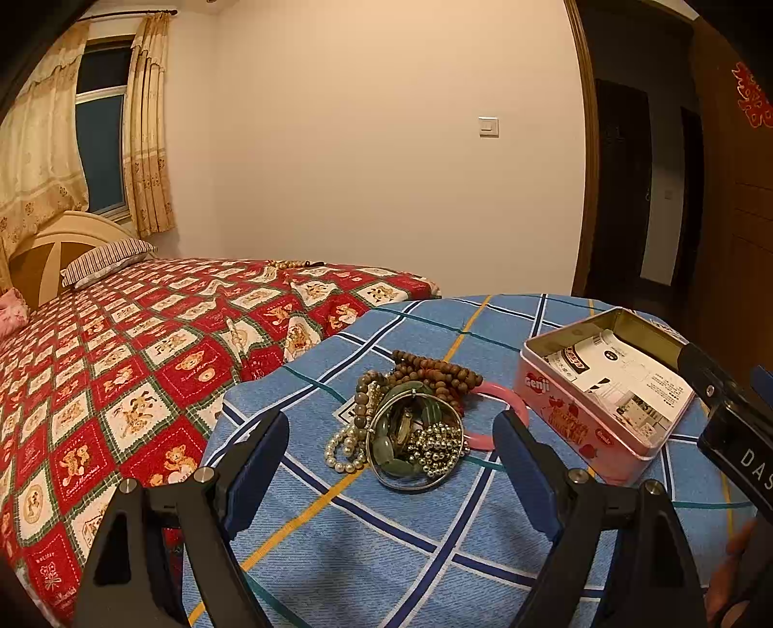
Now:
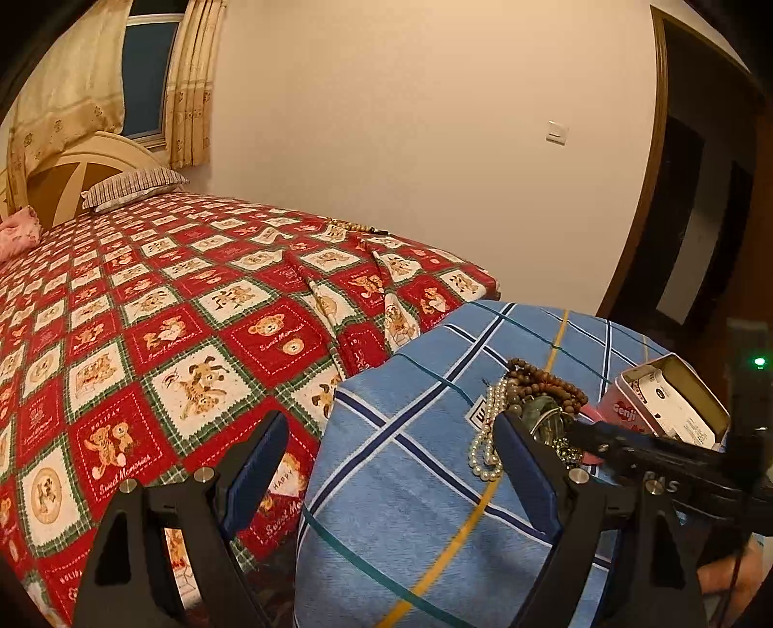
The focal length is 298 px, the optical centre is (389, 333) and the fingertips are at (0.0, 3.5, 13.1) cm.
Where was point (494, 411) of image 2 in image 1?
[363, 405]
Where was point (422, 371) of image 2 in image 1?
[298, 377]
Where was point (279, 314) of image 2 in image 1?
[201, 351]
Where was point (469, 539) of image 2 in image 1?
[304, 526]
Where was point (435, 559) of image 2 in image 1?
[265, 539]
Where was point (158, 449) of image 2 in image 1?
[104, 460]
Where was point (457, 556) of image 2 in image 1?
[286, 540]
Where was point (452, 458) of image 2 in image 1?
[305, 451]
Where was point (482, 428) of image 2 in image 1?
[350, 423]
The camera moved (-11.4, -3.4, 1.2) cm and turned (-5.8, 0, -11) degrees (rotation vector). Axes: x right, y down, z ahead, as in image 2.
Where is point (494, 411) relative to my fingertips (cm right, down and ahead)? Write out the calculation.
Same point in image 1: (363, 405)
Lens distortion: small
With the camera's turn undone = (363, 405) rotated by (5.8, 0, 11) degrees = (353, 368)
Parallax in x = 353 − 494 = -141 px
Pixels from centre = 353 − 389 = -36 px
Depth = (focal length × move right − pixels from centre × move ahead) ÷ parallax = (298 × (-11.4) − (-36) × 1.2) ÷ (-141) = (-3397.2 − (-43.2)) ÷ (-141) = -3354 ÷ (-141) = 23.8 cm
Right of the camera ≈ 9.0 cm
Down from the camera ≈ 6.7 cm
From the fingertips = (right, down, depth) − fingertips = (9.0, 6.7, 23.8) − (0.0, 3.5, 13.1) = (9.0, 3.2, 10.7) cm
Between the fingers? no
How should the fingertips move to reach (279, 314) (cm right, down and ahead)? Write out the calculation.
Same point in image 1: (201, 351)
Lens distortion: too large to triangulate
Depth by eye ≈ 30.3 cm
Right of the camera ≈ -11.7 cm
Down from the camera ≈ -2.0 cm
From the fingertips = (right, down, depth) − fingertips = (-11.7, -2.0, 30.3) − (0.0, 3.5, 13.1) = (-11.7, -5.5, 17.2) cm
Between the fingers? no
